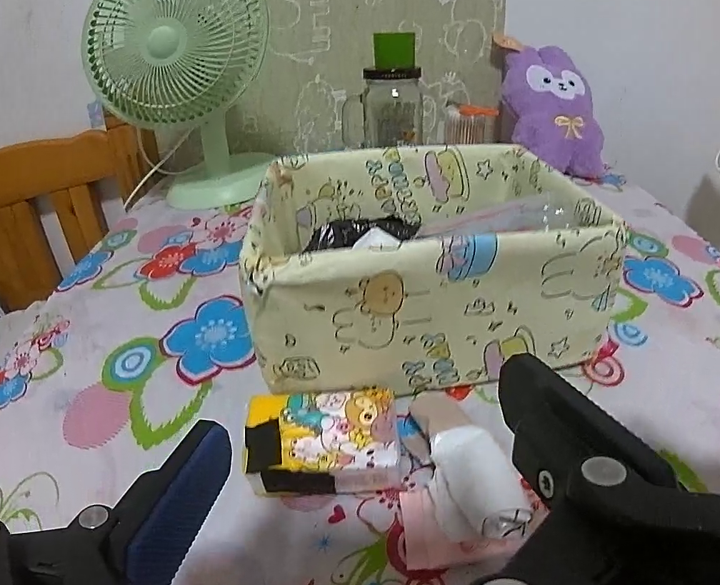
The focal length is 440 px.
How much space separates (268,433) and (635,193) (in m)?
0.535

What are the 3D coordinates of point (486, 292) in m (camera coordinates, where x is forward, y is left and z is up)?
(0.201, -0.059, 0.000)

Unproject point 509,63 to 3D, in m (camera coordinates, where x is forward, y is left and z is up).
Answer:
(0.551, -0.209, 0.335)

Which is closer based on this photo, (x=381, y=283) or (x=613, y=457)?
(x=613, y=457)

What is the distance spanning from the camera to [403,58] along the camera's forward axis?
1.546ft

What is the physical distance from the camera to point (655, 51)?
21.51 inches

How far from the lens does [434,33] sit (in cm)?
56.4

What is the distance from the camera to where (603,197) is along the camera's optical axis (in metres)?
0.475

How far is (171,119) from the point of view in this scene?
1.419 feet

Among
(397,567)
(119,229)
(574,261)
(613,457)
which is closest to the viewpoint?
(613,457)

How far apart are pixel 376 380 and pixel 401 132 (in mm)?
369

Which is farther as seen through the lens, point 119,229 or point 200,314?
point 119,229

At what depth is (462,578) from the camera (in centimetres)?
15.3

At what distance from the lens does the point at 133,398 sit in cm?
25.5

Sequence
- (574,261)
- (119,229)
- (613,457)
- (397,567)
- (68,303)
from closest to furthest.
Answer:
1. (613,457)
2. (397,567)
3. (574,261)
4. (68,303)
5. (119,229)

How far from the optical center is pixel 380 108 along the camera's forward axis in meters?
0.493

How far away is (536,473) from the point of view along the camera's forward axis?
0.073 m

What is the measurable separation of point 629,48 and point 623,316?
1.853 ft

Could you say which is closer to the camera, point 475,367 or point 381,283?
point 381,283

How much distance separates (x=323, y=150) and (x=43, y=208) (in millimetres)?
552

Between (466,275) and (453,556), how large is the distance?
0.405 ft

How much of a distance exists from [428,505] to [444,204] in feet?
0.733

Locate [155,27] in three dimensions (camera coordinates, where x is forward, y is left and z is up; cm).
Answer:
(34.9, 21.3, 26.4)
